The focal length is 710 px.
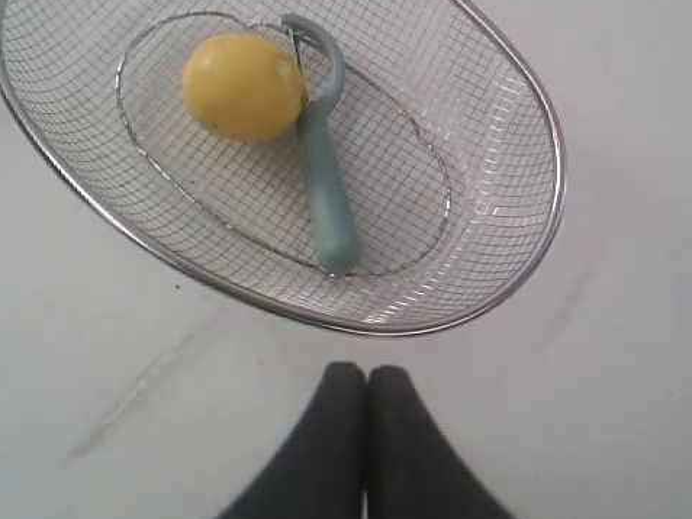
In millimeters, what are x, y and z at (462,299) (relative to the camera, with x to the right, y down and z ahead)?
(62, 21, 384)

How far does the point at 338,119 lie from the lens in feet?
1.399

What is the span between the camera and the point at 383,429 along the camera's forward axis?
0.308 feet

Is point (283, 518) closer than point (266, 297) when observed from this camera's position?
Yes

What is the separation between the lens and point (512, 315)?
401mm

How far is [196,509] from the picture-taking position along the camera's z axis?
1.172ft

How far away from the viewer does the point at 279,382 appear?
0.379 metres

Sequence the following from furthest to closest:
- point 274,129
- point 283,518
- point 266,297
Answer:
point 274,129, point 266,297, point 283,518

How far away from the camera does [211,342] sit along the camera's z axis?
0.382 metres

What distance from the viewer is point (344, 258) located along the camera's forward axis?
0.379m

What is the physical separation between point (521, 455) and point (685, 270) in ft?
0.491

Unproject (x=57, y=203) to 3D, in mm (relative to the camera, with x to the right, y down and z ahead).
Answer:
(-159, -31, 400)

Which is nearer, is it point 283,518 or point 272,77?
point 283,518

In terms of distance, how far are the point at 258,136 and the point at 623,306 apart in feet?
0.744

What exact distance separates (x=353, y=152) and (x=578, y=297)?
155mm

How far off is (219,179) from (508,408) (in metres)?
0.204

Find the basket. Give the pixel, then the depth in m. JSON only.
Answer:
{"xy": [543, 131], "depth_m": 0.374}

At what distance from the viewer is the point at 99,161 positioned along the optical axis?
1.337 feet
